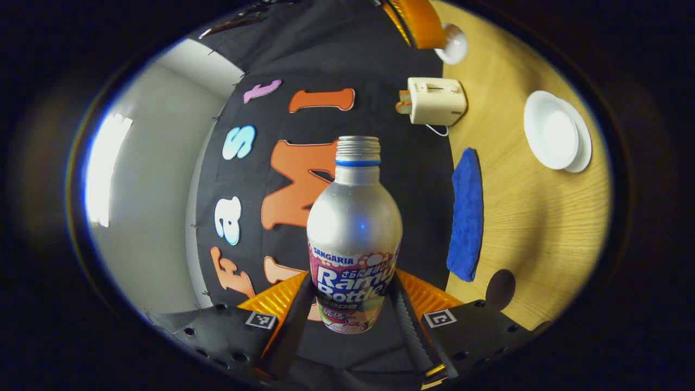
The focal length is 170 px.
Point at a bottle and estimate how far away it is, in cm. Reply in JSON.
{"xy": [353, 224], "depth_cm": 8.3}
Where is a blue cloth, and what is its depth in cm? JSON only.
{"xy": [467, 229], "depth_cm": 34.9}
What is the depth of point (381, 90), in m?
0.469
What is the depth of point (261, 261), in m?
0.522
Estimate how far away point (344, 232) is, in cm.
8.3
